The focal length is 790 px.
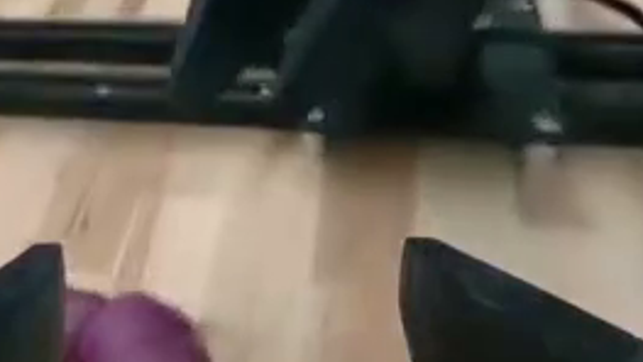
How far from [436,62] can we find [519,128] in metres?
0.048

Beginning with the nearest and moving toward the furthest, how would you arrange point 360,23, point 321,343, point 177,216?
point 360,23 < point 321,343 < point 177,216

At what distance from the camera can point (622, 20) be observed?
49.5cm

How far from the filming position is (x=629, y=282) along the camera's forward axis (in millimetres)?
353

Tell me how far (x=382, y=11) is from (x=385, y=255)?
0.165m

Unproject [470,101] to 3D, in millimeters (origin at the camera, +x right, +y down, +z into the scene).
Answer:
(69, -39, 403)

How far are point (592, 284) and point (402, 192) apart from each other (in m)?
0.089

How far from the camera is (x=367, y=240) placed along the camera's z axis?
0.366 m

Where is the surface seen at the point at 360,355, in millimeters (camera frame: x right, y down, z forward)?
(13, 68, 322)

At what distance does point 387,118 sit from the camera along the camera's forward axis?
405 mm

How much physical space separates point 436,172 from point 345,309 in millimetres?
95

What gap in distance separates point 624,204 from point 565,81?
68mm

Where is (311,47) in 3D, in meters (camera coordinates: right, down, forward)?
(-0.003, -0.034, 0.206)

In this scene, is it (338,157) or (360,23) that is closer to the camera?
(360,23)

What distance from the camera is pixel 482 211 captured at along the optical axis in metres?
0.382

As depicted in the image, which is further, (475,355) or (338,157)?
(338,157)

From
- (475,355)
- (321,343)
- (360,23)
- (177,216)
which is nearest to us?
(475,355)

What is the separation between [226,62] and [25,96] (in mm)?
221

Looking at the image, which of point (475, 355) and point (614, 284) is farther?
point (614, 284)

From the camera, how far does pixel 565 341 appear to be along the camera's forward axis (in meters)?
0.081

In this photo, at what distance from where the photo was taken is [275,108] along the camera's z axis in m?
0.417

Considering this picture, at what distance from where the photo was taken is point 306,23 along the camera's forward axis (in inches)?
8.15

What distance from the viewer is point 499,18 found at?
451 mm
